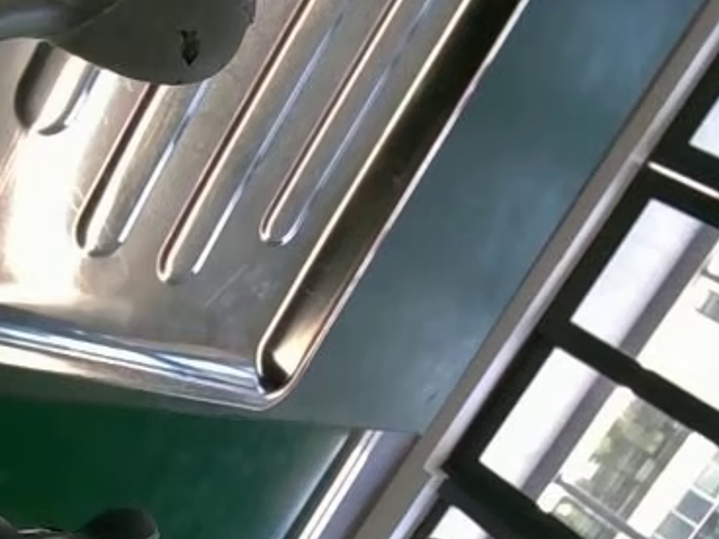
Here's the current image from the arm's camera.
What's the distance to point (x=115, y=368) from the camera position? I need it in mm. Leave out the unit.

268

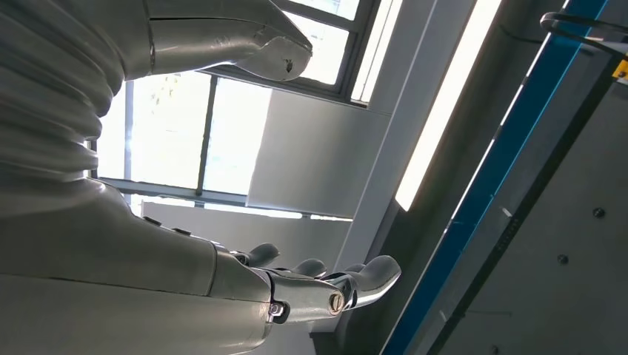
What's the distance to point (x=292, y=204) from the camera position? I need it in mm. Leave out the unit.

2321

